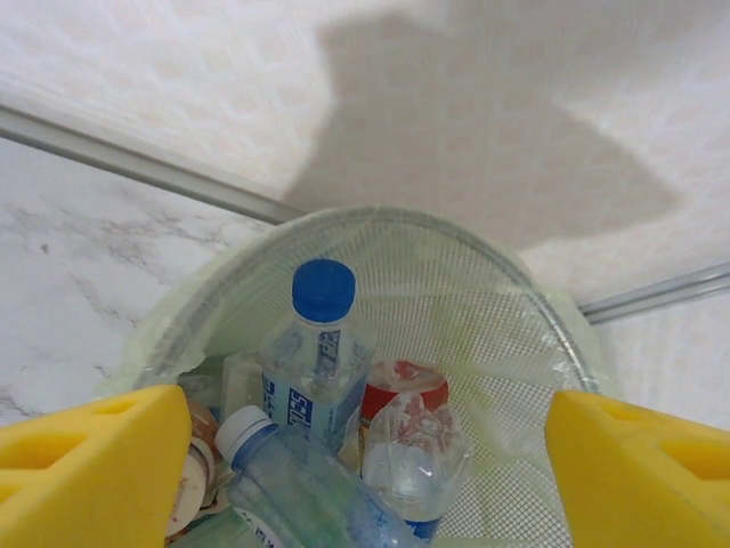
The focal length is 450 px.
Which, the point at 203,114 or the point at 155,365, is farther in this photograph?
the point at 203,114

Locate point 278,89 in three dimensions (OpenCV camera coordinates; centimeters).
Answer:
(-7.2, -15.4, 37.6)

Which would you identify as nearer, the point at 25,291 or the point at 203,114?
the point at 25,291

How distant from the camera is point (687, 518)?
0.06 meters

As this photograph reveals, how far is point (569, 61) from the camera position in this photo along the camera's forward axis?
13.14 inches

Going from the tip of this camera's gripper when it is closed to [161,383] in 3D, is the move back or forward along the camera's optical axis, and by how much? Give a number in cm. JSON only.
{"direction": "forward", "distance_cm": 4.0}

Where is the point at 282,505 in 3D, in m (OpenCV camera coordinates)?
(-0.040, 0.114, 0.217)

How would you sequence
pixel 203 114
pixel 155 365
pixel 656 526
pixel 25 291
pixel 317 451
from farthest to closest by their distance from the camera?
1. pixel 203 114
2. pixel 25 291
3. pixel 317 451
4. pixel 155 365
5. pixel 656 526

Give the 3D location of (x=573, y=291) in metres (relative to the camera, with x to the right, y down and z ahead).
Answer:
(0.358, 0.033, 0.759)

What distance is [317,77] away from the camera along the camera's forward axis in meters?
0.36

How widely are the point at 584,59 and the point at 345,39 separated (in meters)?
0.18

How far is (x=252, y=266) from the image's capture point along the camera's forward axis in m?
0.17

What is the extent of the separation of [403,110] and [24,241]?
1.123 feet

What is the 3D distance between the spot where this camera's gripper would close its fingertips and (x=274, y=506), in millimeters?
154

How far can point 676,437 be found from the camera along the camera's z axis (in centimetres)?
7.0

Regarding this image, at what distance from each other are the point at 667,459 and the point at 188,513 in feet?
0.62

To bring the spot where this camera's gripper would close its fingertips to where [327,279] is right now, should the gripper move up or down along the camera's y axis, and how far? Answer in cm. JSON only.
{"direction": "up", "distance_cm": 2.6}

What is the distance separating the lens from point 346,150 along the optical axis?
44.5cm

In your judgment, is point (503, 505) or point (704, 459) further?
point (503, 505)

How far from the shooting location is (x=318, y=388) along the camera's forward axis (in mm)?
249

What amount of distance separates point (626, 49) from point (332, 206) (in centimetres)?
33.2

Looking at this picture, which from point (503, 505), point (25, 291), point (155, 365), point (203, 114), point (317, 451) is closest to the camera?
point (155, 365)

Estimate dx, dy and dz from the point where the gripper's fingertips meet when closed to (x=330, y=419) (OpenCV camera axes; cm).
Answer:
(-2.0, 5.5, 16.2)

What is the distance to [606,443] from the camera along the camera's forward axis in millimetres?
72

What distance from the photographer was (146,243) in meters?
0.43

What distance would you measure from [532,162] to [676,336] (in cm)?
46.4

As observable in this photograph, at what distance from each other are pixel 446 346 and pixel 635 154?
0.29m
